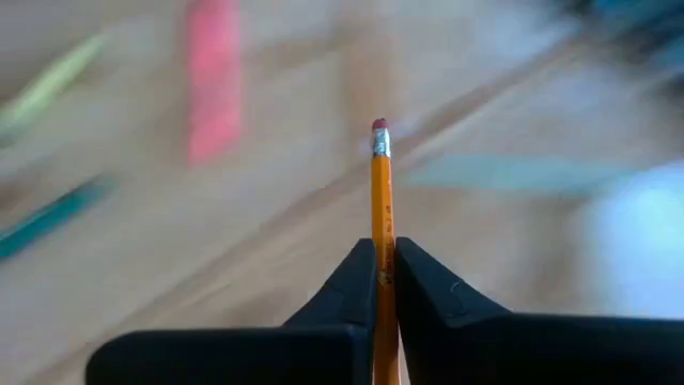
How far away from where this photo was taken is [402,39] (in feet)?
1.013

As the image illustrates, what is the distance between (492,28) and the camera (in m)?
0.366

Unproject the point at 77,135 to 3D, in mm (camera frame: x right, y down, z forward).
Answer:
(-140, -30, 176)

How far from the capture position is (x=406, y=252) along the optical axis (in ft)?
0.298

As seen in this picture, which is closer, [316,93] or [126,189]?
[126,189]

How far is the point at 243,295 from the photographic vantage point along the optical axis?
0.496 feet

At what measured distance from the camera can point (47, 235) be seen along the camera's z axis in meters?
0.145

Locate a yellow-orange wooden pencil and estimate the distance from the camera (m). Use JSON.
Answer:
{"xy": [382, 215], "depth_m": 0.104}

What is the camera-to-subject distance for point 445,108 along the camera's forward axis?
264 mm

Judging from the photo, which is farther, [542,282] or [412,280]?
[542,282]

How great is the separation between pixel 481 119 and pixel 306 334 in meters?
0.266

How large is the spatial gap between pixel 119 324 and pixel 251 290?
5.1 centimetres

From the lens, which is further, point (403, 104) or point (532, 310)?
point (403, 104)

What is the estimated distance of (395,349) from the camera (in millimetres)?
84

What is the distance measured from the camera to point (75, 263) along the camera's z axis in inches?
5.59

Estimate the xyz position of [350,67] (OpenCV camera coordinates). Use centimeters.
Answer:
(0.0, -9.6, 26.4)

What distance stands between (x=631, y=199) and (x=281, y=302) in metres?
0.262

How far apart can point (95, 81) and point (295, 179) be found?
0.427 ft
